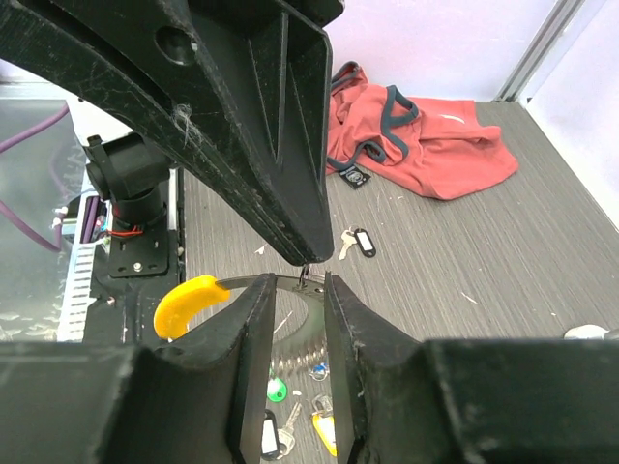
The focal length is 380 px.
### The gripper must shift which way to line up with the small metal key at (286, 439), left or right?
left

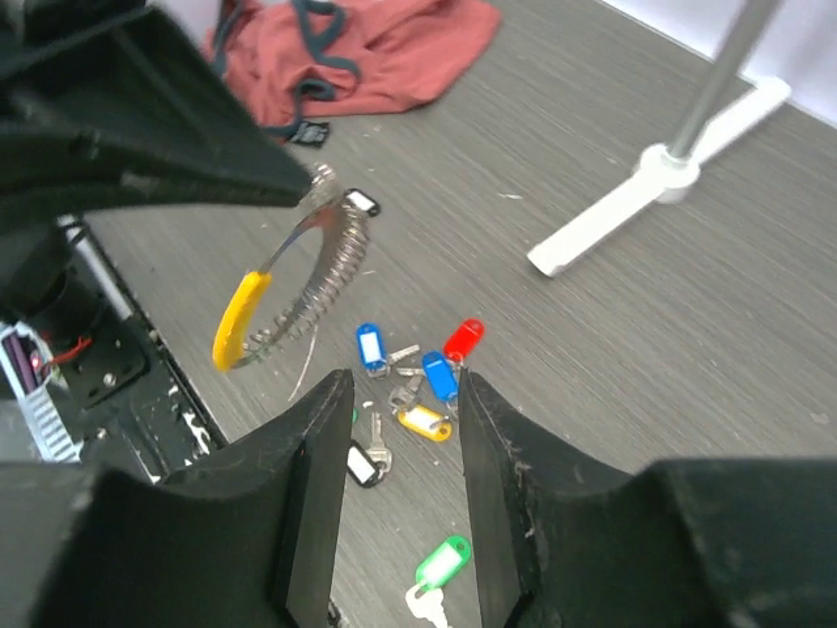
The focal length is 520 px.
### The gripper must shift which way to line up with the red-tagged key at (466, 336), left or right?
right

